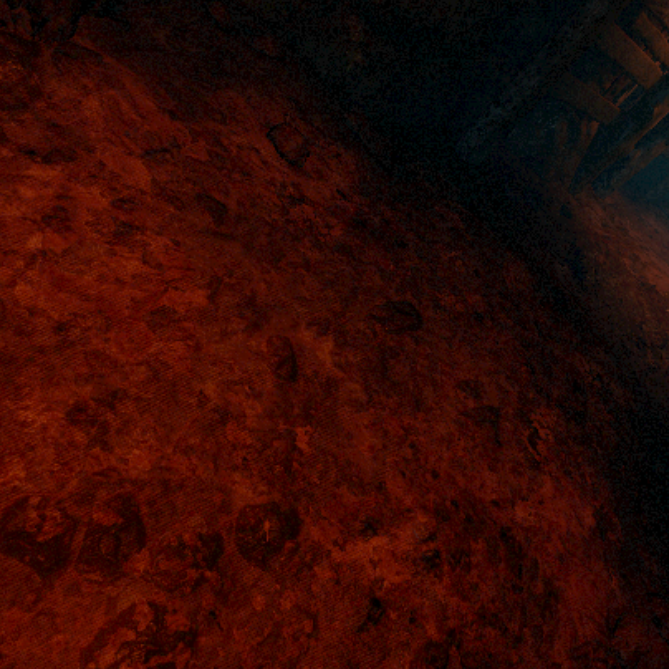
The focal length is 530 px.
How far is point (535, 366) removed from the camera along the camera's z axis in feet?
10.1

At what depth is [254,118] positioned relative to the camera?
3091 mm

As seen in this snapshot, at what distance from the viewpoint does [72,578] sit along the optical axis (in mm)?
1436

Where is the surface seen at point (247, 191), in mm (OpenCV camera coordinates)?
(-421, -722, 2736)

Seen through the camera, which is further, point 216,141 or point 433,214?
point 433,214

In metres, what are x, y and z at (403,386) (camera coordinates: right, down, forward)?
(0.34, 0.25, 2.51)

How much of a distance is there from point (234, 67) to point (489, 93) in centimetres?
329

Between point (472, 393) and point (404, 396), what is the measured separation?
41 cm

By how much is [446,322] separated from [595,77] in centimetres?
443

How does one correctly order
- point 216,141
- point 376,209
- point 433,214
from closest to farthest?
point 216,141 < point 376,209 < point 433,214

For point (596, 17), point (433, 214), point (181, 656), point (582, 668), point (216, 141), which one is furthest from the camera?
point (596, 17)

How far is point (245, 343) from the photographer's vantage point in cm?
220

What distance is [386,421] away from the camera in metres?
2.37

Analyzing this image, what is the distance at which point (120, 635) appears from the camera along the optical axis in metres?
1.40

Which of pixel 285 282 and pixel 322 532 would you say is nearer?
pixel 322 532

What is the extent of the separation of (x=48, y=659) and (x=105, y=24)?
2729 mm

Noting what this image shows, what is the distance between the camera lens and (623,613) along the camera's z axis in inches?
91.2

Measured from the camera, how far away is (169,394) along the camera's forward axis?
1.89 m

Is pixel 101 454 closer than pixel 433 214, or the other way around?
pixel 101 454

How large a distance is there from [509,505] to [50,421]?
6.04ft

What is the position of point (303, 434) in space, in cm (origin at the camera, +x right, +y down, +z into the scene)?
(-11, 40, 213)

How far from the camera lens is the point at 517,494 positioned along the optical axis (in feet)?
7.82

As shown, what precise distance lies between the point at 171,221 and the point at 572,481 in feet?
7.53
